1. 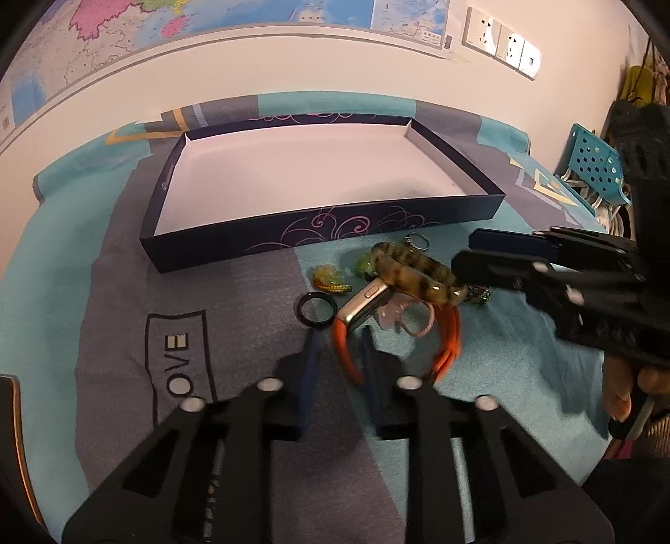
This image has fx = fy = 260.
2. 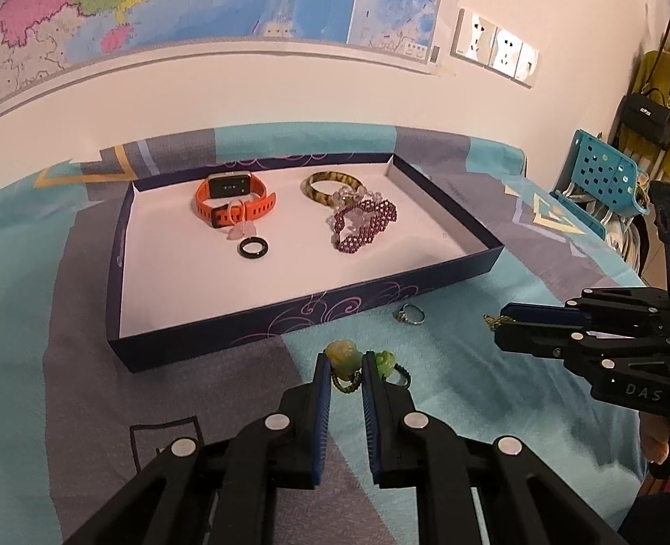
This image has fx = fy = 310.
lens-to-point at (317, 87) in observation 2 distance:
34.0cm
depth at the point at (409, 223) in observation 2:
29.4cm
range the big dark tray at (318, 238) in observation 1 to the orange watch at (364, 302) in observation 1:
6.5cm
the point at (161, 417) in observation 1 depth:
9.0cm
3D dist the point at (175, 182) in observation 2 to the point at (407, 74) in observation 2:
34.4cm
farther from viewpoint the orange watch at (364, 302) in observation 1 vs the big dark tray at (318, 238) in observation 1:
the big dark tray
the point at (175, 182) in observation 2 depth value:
25.9cm
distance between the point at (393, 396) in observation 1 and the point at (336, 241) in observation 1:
12.3cm
